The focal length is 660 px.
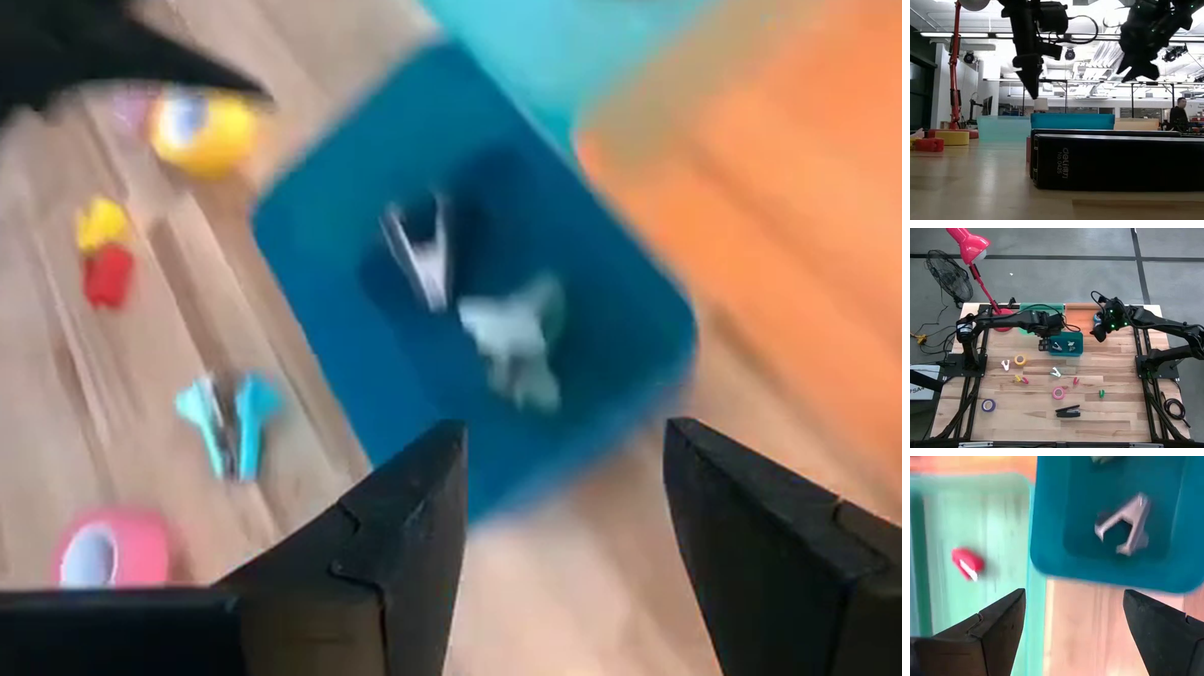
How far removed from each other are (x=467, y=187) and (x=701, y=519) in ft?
0.906

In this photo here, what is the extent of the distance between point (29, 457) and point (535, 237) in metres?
0.369

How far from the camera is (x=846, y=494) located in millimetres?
225

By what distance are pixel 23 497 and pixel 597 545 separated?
38.0cm

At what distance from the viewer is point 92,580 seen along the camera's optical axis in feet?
1.206

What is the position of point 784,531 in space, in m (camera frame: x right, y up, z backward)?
(0.035, -0.020, -0.065)

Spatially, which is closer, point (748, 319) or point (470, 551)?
point (748, 319)

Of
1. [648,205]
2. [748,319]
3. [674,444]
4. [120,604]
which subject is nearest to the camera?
[120,604]

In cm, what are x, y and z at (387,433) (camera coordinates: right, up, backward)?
(-2.4, -3.8, -26.6)

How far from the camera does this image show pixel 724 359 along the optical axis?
25.7 cm

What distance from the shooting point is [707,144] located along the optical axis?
0.283 m

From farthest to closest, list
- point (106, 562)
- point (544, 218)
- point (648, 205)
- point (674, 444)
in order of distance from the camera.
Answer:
point (106, 562) → point (544, 218) → point (648, 205) → point (674, 444)

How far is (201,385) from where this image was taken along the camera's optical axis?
364 mm

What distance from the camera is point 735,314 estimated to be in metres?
0.259

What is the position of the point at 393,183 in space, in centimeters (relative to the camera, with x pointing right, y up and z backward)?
(-2.8, 7.9, -33.8)

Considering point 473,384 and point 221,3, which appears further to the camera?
point 221,3

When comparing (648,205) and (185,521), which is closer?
(648,205)

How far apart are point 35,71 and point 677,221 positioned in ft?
0.796

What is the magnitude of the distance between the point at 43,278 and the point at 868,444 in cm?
53.1

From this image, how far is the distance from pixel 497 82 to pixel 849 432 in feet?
0.630

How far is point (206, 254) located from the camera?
1.392 feet

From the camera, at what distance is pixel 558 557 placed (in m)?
0.271

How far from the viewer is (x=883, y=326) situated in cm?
23.2
